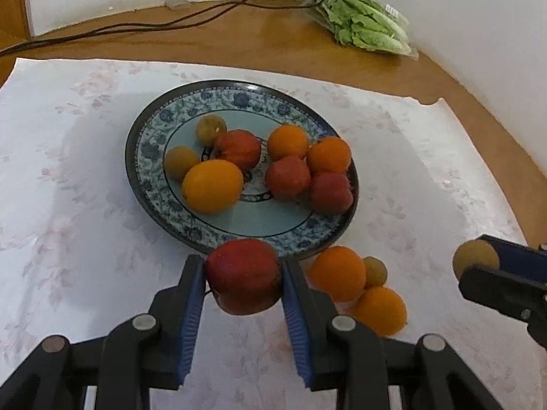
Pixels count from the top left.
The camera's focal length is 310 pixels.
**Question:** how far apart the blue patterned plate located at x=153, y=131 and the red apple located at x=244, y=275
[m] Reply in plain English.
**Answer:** They're about 0.154 meters apart.

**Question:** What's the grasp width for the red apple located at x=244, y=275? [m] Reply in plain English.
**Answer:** Somewhere near 0.028 meters.

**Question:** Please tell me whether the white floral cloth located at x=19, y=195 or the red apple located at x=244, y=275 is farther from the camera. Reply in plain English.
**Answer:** The white floral cloth lies farther out.

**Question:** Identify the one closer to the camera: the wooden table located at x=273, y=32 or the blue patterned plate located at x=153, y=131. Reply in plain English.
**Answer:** The blue patterned plate is closer to the camera.

